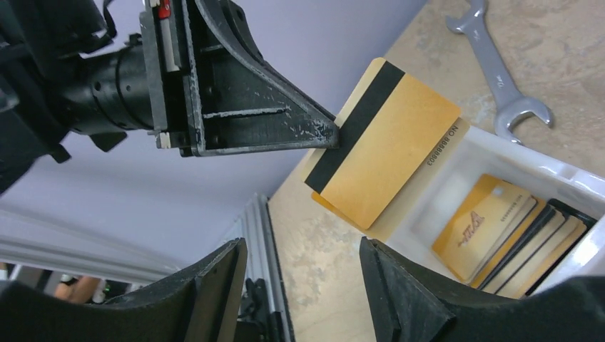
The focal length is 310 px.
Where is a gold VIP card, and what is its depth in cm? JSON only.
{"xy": [475, 229], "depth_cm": 26.1}
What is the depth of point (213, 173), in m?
0.60
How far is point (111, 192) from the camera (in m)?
0.58
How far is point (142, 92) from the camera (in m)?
0.19
